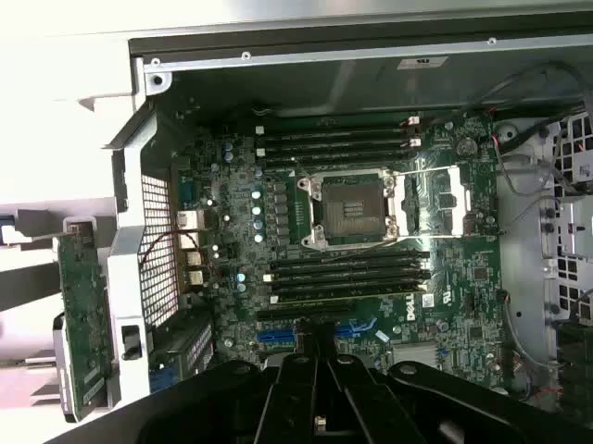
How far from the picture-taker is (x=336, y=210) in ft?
1.143

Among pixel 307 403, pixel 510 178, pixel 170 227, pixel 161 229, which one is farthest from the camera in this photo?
pixel 510 178

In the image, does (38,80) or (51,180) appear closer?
(38,80)

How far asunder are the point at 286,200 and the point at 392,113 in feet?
0.428

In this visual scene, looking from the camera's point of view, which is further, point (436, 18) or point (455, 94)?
point (455, 94)

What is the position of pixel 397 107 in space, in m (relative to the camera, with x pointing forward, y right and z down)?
(0.341, 0.095, -0.111)

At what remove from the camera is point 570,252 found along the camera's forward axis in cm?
27.8

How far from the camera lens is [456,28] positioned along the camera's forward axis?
0.200m

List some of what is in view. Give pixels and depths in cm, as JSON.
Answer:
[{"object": "open processor socket", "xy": [352, 209], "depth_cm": 34.9}, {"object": "gpu", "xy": [82, 314], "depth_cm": 30.5}]

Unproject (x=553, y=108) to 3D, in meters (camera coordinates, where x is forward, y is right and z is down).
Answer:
(0.357, 0.256, -0.117)

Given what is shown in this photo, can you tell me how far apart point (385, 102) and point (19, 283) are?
13.56 inches

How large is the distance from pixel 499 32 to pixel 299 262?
0.764ft

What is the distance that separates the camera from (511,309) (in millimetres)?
371

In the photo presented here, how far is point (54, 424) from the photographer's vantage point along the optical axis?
36.7 centimetres

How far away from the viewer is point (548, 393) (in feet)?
1.165

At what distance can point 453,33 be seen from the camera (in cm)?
20.2

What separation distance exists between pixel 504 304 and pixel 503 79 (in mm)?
209

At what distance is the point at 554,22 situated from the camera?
203mm
